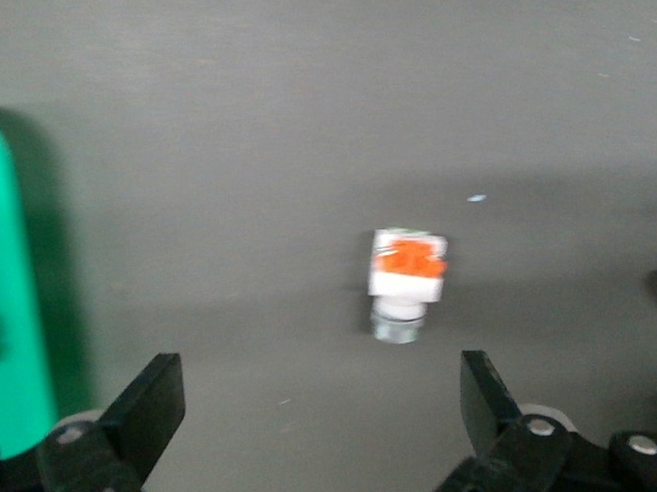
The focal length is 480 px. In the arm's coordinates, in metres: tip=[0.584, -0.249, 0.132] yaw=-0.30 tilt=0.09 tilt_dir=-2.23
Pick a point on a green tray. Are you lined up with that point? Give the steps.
Green tray: at (4, 394)
Spot straight below the gripper: (344, 266)
Gap right in the picture ≈ -0.231 m
Gap up in the picture ≈ -0.087 m
Picture right, in the arm's axes = (cos(yaw), sin(yaw)) = (cos(-0.30), sin(-0.30)) = (0.955, -0.296)
Picture up, in the arm's axes = (-sin(yaw), cos(yaw)) = (0.296, 0.955)
Move = gap right × picture right + gap up × picture up = -0.231 × (0.955, -0.296) + (-0.087) × (0.296, 0.955) = (-0.246, -0.015) m
Target = tip + move = (0.584, -0.249) + (-0.246, -0.015) = (0.338, -0.264) m
Length of the move = √((-0.246)² + (-0.015)²) = 0.246 m
Lined up (within 0.02 m)? 0.246 ≥ 0.02, so no
